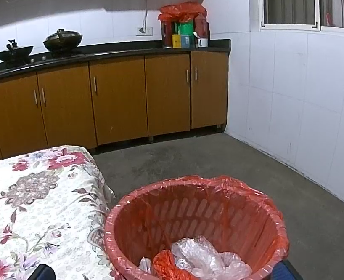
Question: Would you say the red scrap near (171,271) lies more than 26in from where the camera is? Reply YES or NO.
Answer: NO

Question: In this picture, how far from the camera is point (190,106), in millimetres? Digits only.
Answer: 2139

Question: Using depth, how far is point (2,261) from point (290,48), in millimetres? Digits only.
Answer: 1787

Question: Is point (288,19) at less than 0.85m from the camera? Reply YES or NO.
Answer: NO

